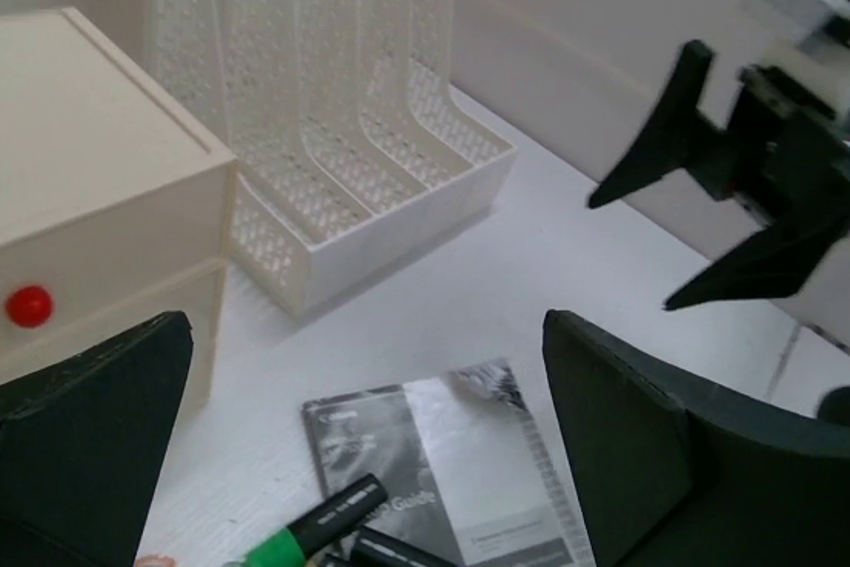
Prompt: One person says the red round knob is left of the booklet in the camera view; another says right. Which word did the correct person use: right or left?
Response: left

Prompt: With only the camera's flash as light, would the booklet receive more flash light than the red round knob?
Response: no

Prompt: To touch the booklet, would the camera have to travel farther than the red round knob is from it?
Response: yes

Prompt: To tap the red round knob on the edge nearest to the gripper, which edge should the gripper aim for, left or right as seen by the camera?
Response: right

Prompt: Which of the gripper's sides, right or left, faces away from the booklet from the wrist camera's view?
Response: left

